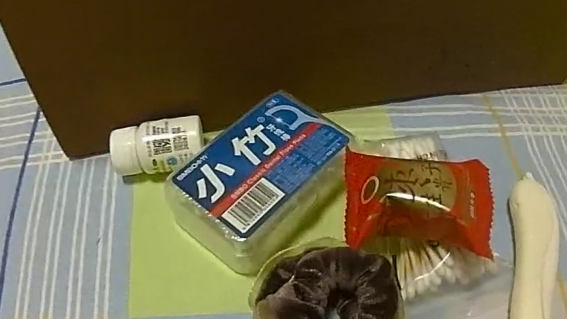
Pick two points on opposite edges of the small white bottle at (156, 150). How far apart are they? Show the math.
Real span ≈ 2.6 cm
Edges: (153, 120), (159, 172)
Apparent span = √((159 - 153)² + (172 - 120)²) = 52 px
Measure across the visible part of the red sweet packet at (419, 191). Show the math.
Real span ≈ 3.4 cm
Edges: (416, 239), (421, 160)
Apparent span = √((421 - 416)² + (239 - 160)²) = 79 px
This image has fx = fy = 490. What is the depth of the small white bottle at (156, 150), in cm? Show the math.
Distance = focal length · real span / apparent span = 490 · 2.6 / 52 = 24.5 cm
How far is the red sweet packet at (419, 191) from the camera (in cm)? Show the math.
Distance = focal length · real span / apparent span = 490 · 3.4 / 79 = 21.1 cm
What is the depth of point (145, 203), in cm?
24.2
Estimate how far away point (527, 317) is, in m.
0.20
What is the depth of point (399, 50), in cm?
24.6
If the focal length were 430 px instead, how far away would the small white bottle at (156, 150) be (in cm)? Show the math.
Distance = focal length · real span / apparent span = 430 · 2.6 / 52 = 21.5 cm
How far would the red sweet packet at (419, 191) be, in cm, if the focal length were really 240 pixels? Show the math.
Distance = focal length · real span / apparent span = 240 · 3.4 / 79 = 10.3 cm
